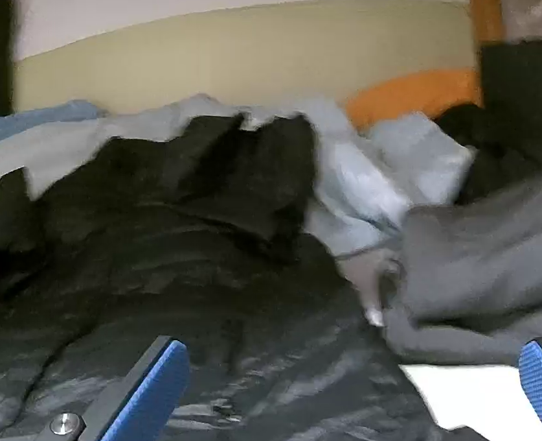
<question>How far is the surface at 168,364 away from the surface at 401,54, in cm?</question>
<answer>114.1 centimetres</answer>
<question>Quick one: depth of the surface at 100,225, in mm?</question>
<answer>565 millimetres</answer>
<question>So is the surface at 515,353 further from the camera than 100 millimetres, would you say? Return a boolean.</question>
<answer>true</answer>
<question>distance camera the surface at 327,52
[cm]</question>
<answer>102.7 centimetres</answer>
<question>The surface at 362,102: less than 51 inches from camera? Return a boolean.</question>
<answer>true</answer>
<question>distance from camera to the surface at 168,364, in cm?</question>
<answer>10.0 centimetres</answer>
